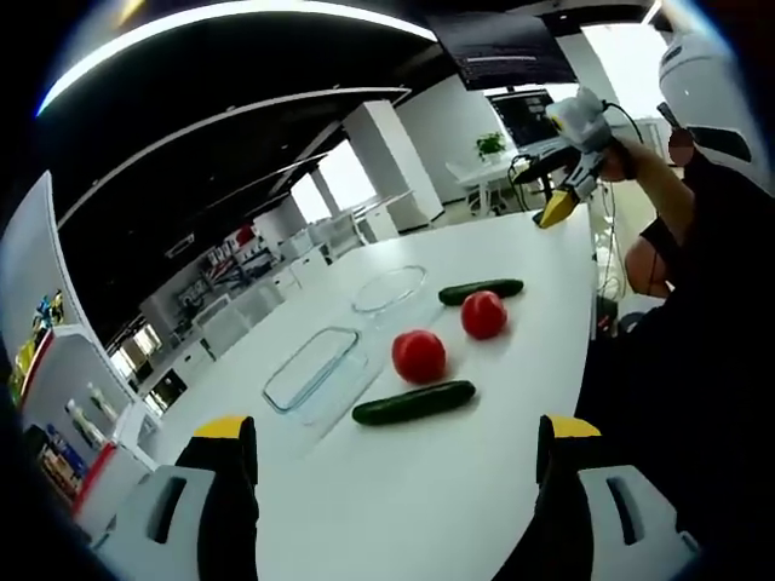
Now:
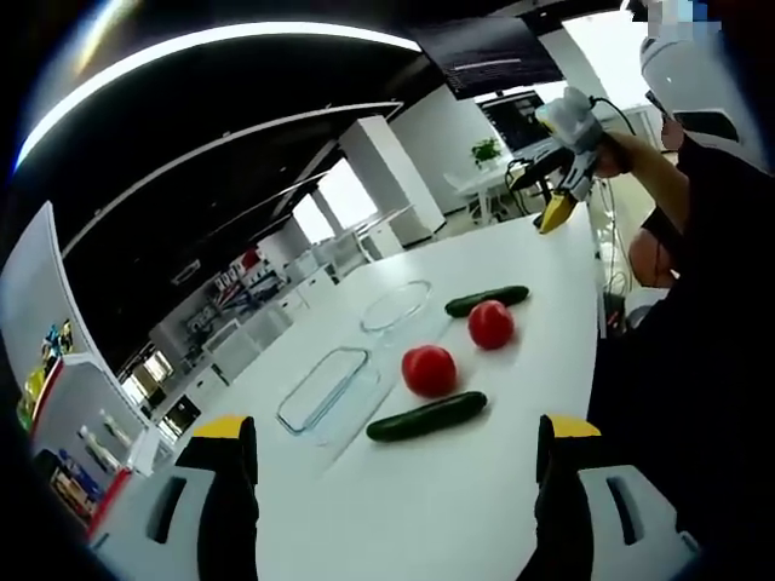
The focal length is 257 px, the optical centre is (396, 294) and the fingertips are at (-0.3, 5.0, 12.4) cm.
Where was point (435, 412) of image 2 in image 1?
[423, 398]
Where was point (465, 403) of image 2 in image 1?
[453, 391]
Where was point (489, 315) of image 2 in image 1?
[483, 305]
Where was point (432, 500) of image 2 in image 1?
[417, 487]
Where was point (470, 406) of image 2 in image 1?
[458, 394]
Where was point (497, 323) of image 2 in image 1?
[489, 314]
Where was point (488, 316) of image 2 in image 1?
[482, 306]
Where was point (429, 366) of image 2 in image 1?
[419, 351]
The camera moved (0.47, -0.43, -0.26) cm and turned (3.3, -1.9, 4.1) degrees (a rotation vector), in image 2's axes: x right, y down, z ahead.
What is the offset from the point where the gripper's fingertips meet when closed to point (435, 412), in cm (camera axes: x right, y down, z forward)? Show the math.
Match in image 1: (423, 398)
Lens distortion: small
Without the rotation = (423, 398) rotated by (-3.3, 1.9, -4.1) degrees = (441, 414)
Shift in x = 441 − 435 = 6 px, too small to triangulate
Depth ≈ 27.0 cm
Right of the camera ≈ 4.5 cm
Down from the camera ≈ 13.5 cm
From the fingertips = (right, down, depth) − fingertips = (4.5, 13.5, 27.0) − (-0.3, 5.0, 12.4) = (4.8, 8.5, 14.6) cm
Between the fingers? no
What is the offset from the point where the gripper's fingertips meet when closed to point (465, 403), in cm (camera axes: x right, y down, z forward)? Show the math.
Match in image 1: (453, 391)
Lens distortion: small
Without the rotation = (453, 391) rotated by (-3.3, 1.9, -4.1) degrees = (471, 404)
Shift in x = 471 − 465 = 6 px, too small to triangulate
Depth ≈ 26.2 cm
Right of the camera ≈ 7.8 cm
Down from the camera ≈ 12.2 cm
From the fingertips = (right, down, depth) − fingertips = (7.8, 12.2, 26.2) − (-0.3, 5.0, 12.4) = (8.1, 7.2, 13.8) cm
Between the fingers? no
